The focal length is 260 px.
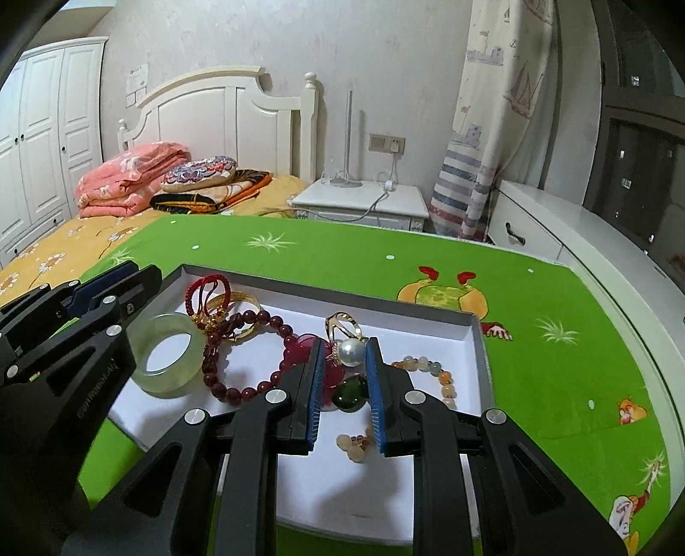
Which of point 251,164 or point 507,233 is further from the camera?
point 251,164

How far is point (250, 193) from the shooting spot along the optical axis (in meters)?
1.048

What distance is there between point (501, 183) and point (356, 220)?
53.2 centimetres

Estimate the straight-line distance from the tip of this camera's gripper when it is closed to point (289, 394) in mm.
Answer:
55

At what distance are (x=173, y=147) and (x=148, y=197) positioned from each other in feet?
1.289

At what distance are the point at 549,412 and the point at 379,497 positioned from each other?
0.152 m

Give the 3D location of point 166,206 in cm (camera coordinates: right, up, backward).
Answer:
(-77.9, 33.4, -93.6)

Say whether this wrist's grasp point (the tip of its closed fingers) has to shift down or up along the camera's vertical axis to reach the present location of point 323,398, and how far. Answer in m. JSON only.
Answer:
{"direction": "down", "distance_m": 0.036}

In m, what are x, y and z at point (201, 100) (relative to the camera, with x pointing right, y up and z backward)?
(-0.803, 1.022, -1.056)

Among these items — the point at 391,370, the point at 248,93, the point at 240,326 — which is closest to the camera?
the point at 391,370

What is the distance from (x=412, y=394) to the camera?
78 mm

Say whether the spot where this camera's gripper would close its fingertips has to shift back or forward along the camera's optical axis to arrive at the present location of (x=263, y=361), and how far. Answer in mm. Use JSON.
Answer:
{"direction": "forward", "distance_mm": 59}

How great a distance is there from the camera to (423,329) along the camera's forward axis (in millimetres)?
213

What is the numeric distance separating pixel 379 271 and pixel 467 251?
15.2cm

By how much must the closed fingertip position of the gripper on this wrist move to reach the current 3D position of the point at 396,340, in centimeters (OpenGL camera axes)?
(4.2, -1.1, -8.1)

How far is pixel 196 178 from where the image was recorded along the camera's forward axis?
35.29 inches

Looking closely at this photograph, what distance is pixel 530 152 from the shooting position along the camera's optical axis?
2.003 feet

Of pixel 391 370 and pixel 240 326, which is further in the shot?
pixel 240 326

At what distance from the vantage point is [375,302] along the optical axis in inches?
8.37

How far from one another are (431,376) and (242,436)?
0.157 metres

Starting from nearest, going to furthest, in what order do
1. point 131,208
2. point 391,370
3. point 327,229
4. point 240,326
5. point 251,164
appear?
point 391,370, point 240,326, point 327,229, point 131,208, point 251,164

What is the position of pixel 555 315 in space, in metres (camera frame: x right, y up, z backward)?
(0.255, -0.039, -0.244)

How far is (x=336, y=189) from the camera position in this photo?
111.3 cm

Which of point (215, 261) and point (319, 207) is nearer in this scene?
point (215, 261)

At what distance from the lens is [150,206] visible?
3.223 ft

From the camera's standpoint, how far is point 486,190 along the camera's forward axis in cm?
70.5

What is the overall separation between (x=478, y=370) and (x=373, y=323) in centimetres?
9.5
